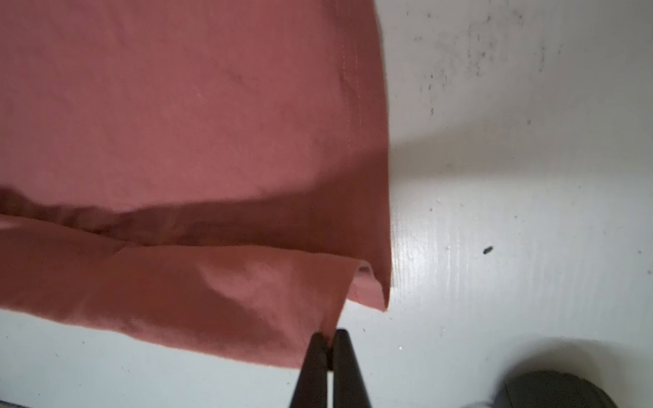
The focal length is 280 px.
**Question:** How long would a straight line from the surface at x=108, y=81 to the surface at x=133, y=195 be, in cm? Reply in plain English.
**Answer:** The surface at x=108, y=81 and the surface at x=133, y=195 are 7 cm apart.

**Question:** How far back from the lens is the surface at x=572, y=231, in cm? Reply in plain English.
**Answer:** The estimated depth of the surface at x=572, y=231 from the camera is 14 cm.

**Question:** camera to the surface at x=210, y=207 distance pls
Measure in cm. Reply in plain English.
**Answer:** The camera depth at the surface at x=210, y=207 is 17 cm.

